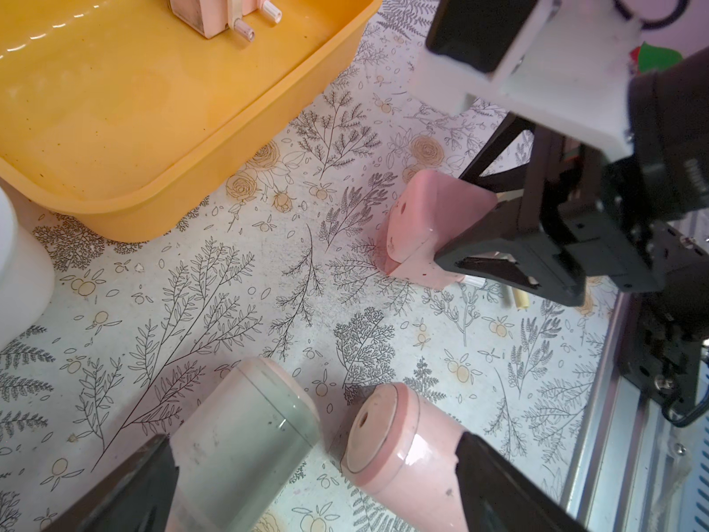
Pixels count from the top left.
[request] What is the Euclidean distance between the pale pink plastic sharpener seen at <393, 442> and the mint green plastic sharpener seen at <245, 428>, in meters? Round it.
[reply] 0.07 m
[request] What is the Euclidean distance between point <664, 145> and point <320, 509>, in meters? Round it.
[reply] 0.25 m
[request] What is the Euclidean distance between point <262, 295> and point <164, 305>, in meters? Round it.
[reply] 0.07 m
[request] What is the Euclidean distance between point <180, 67> and point <633, 413>, in meters? Round it.
[reply] 0.50 m
[request] How do point <180, 67> and the pale pink plastic sharpener seen at <393, 442> compare, which is closer to the camera?
[reply] the pale pink plastic sharpener seen at <393, 442>
[request] What distance separates the mint green plastic sharpener seen at <245, 428> from the camera, in meters? Round it.
[reply] 0.12 m
[request] From the camera, how far is point <320, 509>, in meters? Round it.
[reply] 0.19 m
[request] Depth of point <164, 305> from the viewer, in meters? Round it.
[reply] 0.20 m
